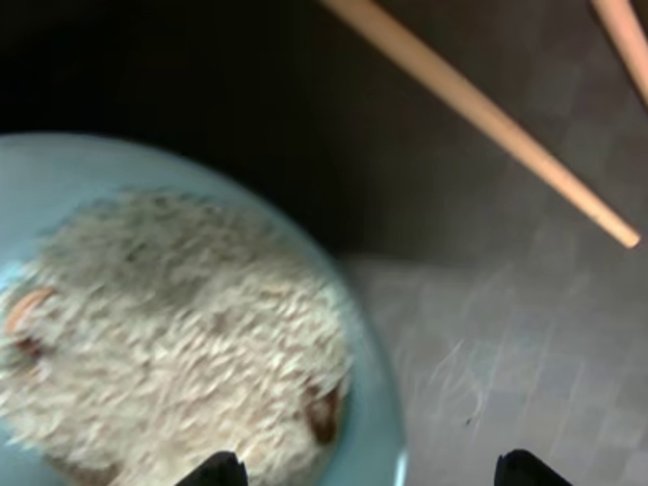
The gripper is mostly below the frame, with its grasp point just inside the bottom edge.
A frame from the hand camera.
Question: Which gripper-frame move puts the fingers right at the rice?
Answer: Left by 49 mm / up by 0 mm / forward by 43 mm.

